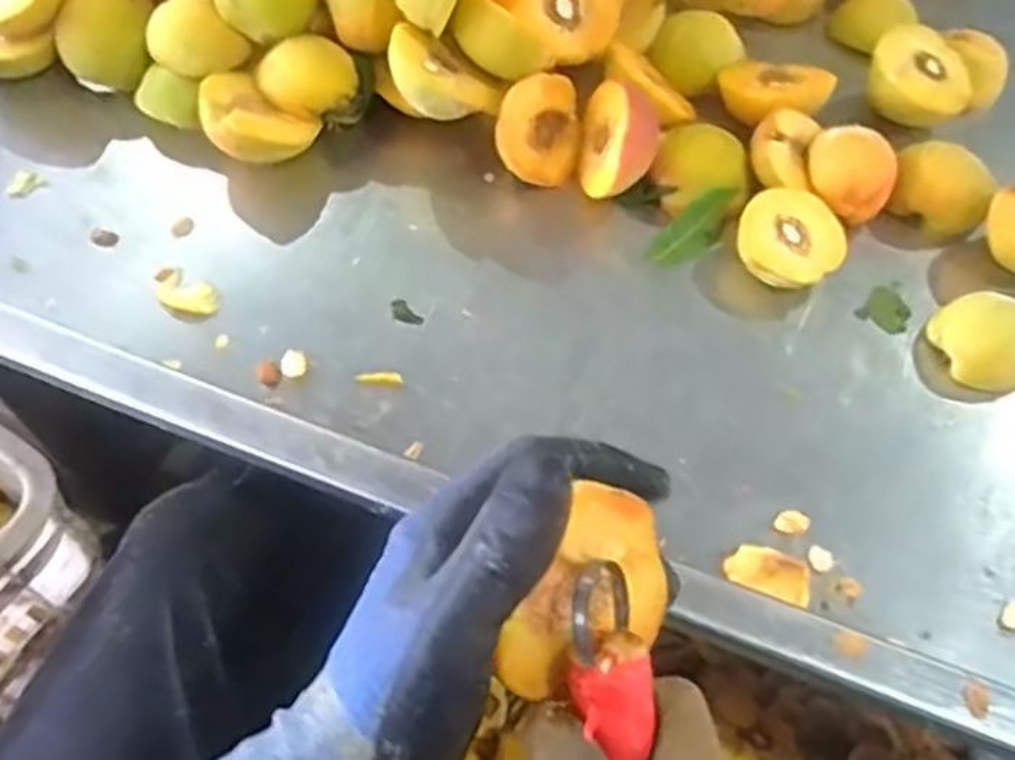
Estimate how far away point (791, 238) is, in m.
0.476
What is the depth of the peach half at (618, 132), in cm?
50.4
